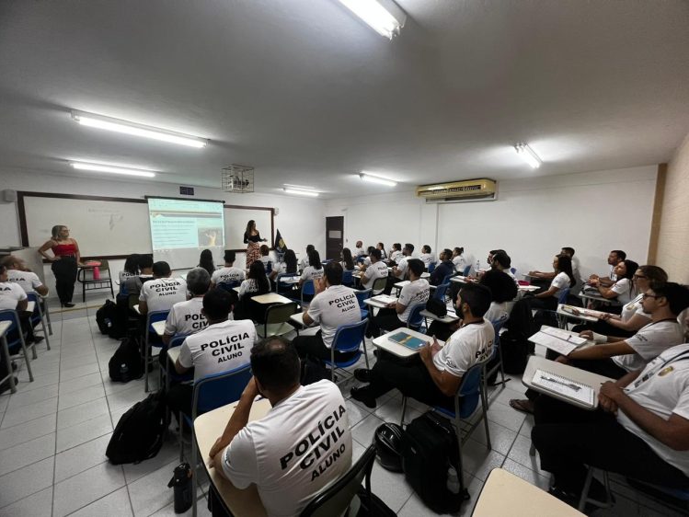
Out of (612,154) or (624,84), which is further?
(612,154)

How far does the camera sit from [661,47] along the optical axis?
1678 mm

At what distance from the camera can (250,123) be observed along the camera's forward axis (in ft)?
10.1

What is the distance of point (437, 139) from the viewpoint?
3.58 m

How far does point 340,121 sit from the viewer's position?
3027mm

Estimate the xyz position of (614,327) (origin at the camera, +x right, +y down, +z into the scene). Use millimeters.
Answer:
(2977, 754, 2837)

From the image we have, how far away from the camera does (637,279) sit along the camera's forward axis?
2528 millimetres

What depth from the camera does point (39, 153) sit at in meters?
4.34

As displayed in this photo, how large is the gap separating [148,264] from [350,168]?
155 inches

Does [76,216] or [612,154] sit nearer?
[612,154]

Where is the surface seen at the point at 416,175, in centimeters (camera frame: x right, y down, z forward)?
(171, -197, 611)

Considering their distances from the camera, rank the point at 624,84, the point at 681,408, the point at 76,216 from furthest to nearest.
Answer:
the point at 76,216, the point at 624,84, the point at 681,408

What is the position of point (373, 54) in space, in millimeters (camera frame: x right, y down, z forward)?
(207, -1420, 1796)

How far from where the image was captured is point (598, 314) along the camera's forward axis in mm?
3028

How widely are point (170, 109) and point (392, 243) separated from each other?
7.40 meters

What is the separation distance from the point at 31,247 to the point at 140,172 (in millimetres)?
2638

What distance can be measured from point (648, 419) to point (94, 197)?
934 centimetres

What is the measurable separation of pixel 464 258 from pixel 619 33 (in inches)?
227

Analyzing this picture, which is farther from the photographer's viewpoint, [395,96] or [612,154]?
[612,154]

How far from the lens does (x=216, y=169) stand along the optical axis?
18.4ft

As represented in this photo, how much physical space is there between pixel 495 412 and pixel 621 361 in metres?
1.08

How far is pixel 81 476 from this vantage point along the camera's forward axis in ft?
5.82

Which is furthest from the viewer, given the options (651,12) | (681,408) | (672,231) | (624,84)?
(672,231)
